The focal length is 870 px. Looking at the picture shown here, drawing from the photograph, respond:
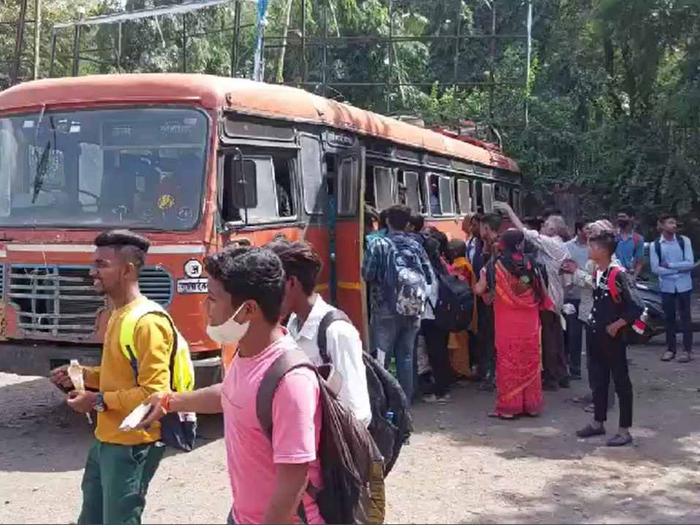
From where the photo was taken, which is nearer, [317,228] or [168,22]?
[317,228]

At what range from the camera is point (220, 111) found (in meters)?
6.78

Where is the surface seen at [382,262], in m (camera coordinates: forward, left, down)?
(7.56, -0.28, 0.00)

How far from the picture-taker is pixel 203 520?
5322 millimetres

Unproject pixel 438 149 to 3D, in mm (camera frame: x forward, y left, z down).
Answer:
(11984, -1218, -1558)

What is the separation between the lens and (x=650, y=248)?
402 inches

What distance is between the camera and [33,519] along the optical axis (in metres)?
5.42

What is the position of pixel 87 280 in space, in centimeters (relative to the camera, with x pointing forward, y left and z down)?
(656, 194, 13)

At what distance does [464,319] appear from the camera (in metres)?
8.16

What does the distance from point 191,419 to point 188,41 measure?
681 inches

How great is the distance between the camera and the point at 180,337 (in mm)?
3698

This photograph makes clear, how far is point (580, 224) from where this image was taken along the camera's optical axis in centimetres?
1154

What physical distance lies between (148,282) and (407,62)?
19462 millimetres

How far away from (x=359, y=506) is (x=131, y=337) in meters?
1.38

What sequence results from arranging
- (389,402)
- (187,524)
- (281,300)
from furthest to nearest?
(187,524), (389,402), (281,300)

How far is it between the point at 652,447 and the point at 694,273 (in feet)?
41.6

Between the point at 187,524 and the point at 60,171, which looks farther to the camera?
the point at 60,171

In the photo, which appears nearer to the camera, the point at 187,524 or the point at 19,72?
the point at 187,524

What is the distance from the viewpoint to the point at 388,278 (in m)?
7.54

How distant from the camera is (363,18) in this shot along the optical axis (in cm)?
2149

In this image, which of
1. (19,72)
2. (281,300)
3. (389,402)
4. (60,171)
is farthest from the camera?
(19,72)

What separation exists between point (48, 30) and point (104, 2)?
7.23ft

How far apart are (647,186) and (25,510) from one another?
15223 mm
